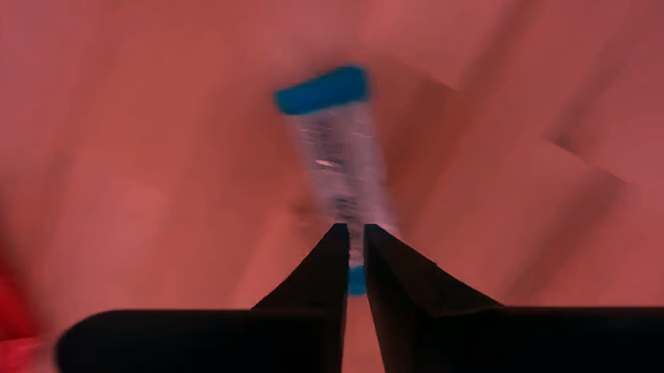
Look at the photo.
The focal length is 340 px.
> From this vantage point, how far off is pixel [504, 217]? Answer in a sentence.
From the viewpoint of this photo, pixel [504, 217] is 14.8 cm away.
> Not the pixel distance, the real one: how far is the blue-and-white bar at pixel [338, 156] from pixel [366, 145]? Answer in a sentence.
The Euclidean distance from the blue-and-white bar at pixel [338, 156] to pixel [366, 145] measures 1.2 cm.
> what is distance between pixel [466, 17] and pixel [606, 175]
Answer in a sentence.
Measured point to point, pixel [466, 17] and pixel [606, 175] are 9.0 cm apart.
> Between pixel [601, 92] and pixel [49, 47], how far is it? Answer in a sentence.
Measured point to point, pixel [49, 47] and pixel [601, 92] are 22.0 cm apart.
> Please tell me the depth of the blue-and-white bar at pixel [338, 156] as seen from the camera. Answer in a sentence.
The blue-and-white bar at pixel [338, 156] appears at a camera distance of 13.5 cm.
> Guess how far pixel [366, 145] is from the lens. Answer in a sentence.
The camera is separated from pixel [366, 145] by 13.5 cm.
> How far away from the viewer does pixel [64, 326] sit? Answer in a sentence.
Pixel [64, 326] lies at roughly 17.3 cm from the camera.
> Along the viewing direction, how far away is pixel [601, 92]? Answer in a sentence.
The distance between the lens and pixel [601, 92] is 13.2 cm.
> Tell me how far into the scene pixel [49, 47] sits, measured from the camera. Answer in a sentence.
Pixel [49, 47] appears at a camera distance of 13.4 cm.
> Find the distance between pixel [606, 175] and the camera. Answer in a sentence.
The depth of pixel [606, 175] is 14.1 cm.
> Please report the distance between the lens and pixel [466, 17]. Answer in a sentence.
Looking through the camera, pixel [466, 17] is about 12.6 cm away.
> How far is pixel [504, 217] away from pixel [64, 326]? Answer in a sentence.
A straight line from pixel [504, 217] to pixel [64, 326] would be 22.2 cm long.
